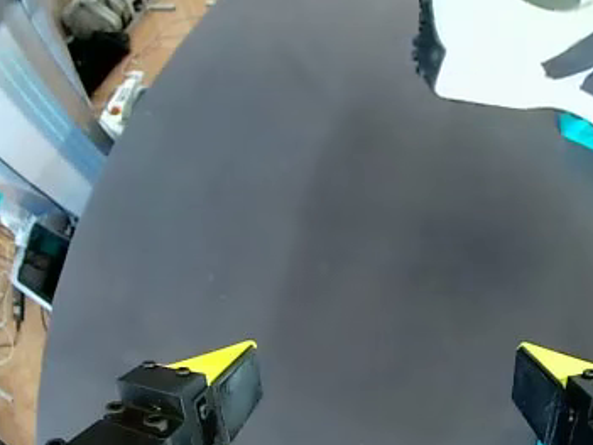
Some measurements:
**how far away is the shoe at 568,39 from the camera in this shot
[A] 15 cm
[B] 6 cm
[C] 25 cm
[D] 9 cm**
[A]

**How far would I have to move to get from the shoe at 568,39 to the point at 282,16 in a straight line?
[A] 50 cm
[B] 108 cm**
[A]

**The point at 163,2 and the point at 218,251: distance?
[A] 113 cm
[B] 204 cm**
[B]

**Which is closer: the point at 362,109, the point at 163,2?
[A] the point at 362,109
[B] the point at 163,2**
[A]

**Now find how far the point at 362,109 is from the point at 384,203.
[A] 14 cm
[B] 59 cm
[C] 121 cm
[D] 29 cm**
[A]

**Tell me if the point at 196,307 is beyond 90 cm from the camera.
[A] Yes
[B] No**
[B]

